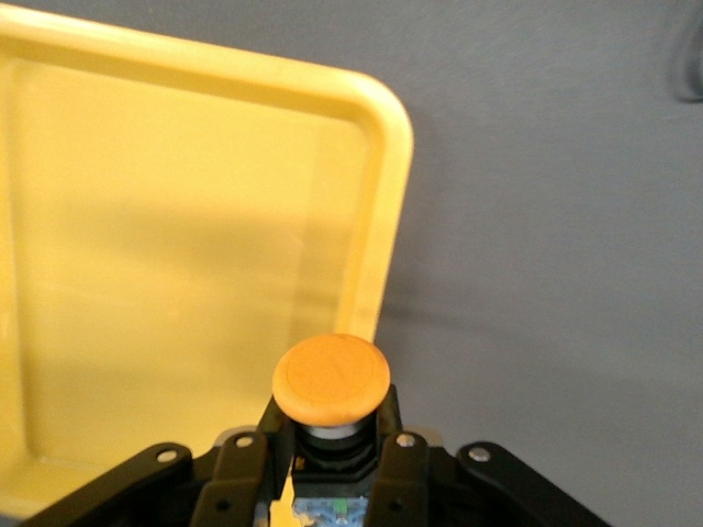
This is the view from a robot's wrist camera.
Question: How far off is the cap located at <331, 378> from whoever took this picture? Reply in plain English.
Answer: About 0.137 meters.

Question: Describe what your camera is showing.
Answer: A yellow tray with a raised rim lies on a grey surface, and a round orange object sits at the black gripper at the bottom of the view.

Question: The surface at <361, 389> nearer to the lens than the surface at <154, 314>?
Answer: Yes.

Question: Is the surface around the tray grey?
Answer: Yes, it is grey.

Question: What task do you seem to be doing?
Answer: I seem to be moving a round, orange-topped object with the gripper, near a yellow tray.

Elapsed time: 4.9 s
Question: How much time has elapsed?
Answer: 4.9 seconds

